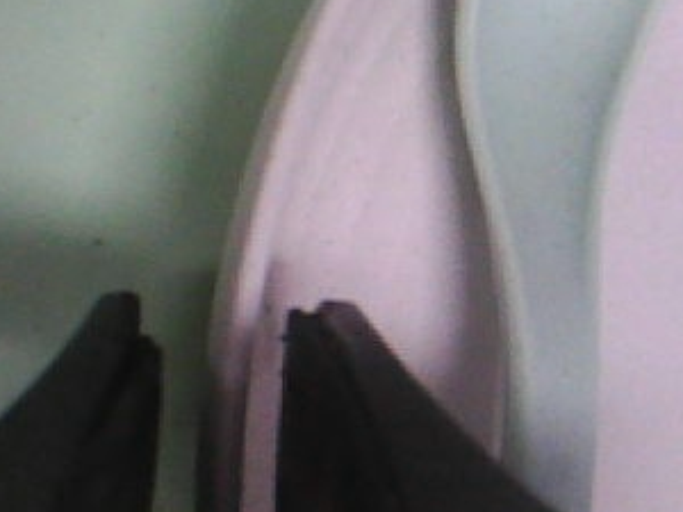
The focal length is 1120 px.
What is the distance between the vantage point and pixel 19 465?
0.088 m

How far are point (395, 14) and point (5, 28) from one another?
0.059 metres

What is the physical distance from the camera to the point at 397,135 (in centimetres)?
16.0

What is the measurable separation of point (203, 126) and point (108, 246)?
0.019 meters

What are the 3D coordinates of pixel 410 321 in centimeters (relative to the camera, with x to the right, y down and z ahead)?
(1.0, 0.9, 16.3)

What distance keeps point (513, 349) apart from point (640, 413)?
3.1cm

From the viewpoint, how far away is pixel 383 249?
0.524ft

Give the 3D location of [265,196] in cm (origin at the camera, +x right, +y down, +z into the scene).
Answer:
(-0.9, -0.7, 13.2)

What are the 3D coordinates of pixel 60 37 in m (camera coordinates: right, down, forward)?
(-0.032, -0.025, 0.124)

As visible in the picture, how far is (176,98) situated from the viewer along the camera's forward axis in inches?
5.20

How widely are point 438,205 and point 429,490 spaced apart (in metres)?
0.074

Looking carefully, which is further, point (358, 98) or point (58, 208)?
point (358, 98)

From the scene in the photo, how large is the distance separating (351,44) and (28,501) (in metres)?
0.082

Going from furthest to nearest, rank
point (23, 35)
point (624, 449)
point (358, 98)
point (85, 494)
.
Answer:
point (624, 449), point (358, 98), point (23, 35), point (85, 494)

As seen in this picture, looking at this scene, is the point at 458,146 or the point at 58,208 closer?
the point at 58,208

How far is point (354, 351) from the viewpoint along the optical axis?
118mm

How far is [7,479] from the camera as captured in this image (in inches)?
3.40

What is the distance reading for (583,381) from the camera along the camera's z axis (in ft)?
0.589

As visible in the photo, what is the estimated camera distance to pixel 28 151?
0.122 meters

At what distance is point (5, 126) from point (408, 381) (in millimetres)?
51

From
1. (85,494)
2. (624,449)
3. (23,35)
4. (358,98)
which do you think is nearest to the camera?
(85,494)

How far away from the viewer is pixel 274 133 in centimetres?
13.3

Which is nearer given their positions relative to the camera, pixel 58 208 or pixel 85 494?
pixel 85 494
